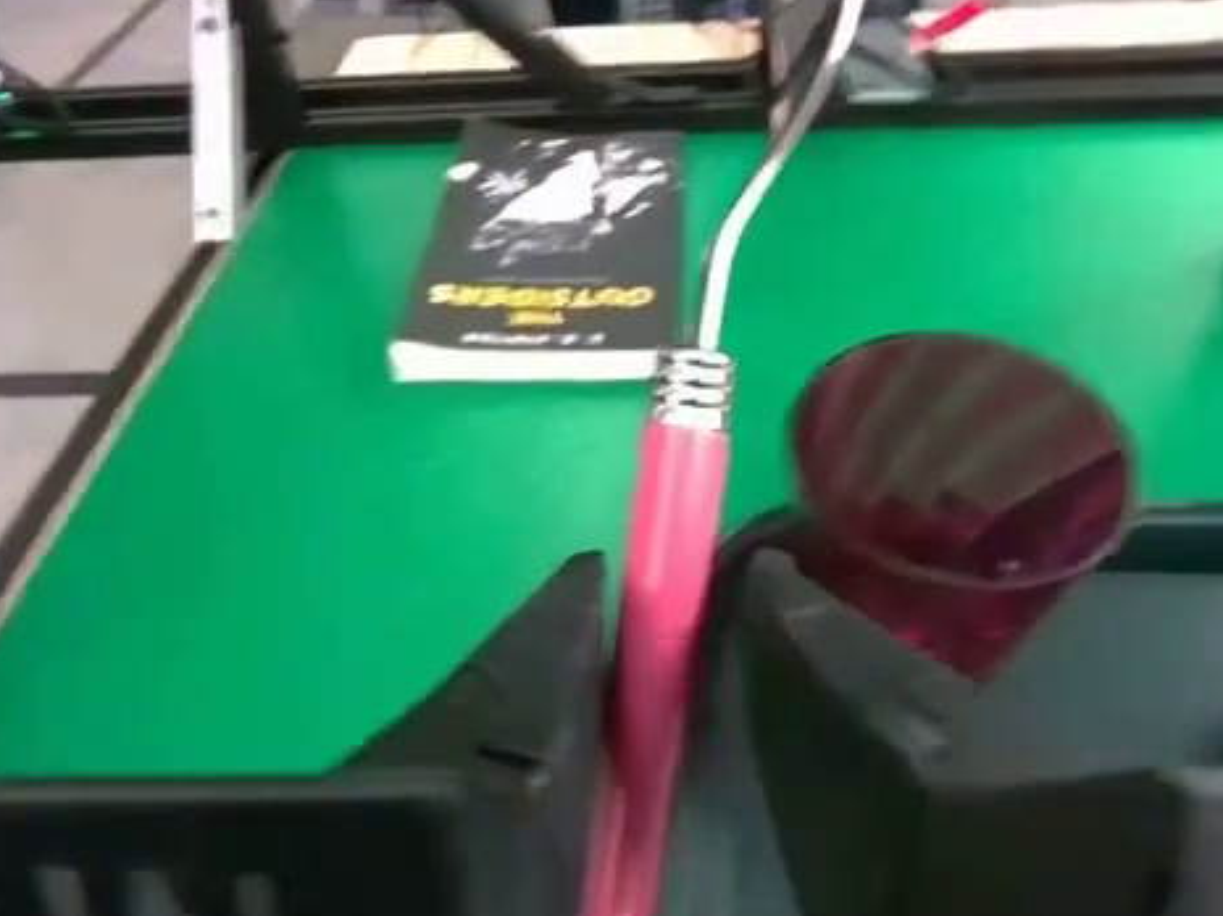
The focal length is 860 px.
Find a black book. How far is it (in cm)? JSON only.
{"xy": [543, 304], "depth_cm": 44.7}
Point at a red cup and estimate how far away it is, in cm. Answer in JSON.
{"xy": [963, 451], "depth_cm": 27.3}
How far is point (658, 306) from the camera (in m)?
0.441
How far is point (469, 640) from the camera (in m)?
0.336
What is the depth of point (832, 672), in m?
0.073
